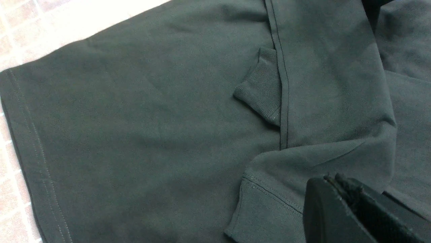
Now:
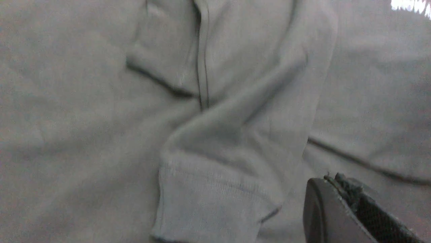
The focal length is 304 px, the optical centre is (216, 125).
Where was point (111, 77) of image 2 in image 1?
[219, 102]
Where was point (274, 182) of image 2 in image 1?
hidden
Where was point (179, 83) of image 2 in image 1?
[273, 117]
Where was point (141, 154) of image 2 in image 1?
[230, 165]
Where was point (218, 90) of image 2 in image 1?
[302, 130]
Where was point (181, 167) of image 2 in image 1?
[260, 184]
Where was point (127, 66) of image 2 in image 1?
[233, 97]
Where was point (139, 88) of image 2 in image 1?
[239, 115]
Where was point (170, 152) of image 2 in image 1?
[253, 170]
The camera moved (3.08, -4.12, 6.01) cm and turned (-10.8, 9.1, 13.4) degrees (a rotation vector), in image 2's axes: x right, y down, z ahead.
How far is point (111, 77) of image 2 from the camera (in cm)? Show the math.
Same point in image 1: (219, 102)
Lens distortion: small
Without the rotation = (219, 102) rotated by (10.8, -9.1, -13.4) degrees = (157, 48)
Shift in x = 157 − 111 = 46 px
Pixels from centre = 157 − 216 = -59 px
Depth = (focal length × move right − pixels from centre × move ahead) / shift = (304 × 3.08 − (-59) × 6.01) / 46 = (936.32 − (-354.59)) / 46 = 1290.91 / 46 = 28.1 cm
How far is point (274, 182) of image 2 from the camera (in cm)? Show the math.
Same point in image 1: hidden, so can't triangulate
Depth ≈ 26.0 cm
